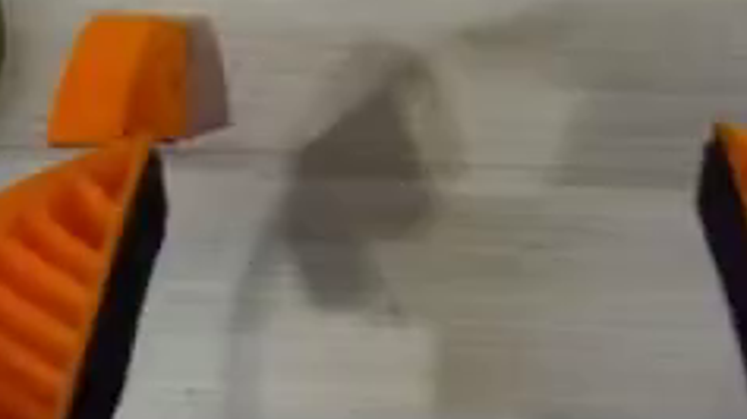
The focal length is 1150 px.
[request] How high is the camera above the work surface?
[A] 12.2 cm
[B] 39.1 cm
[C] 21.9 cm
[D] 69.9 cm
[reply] [B] 39.1 cm
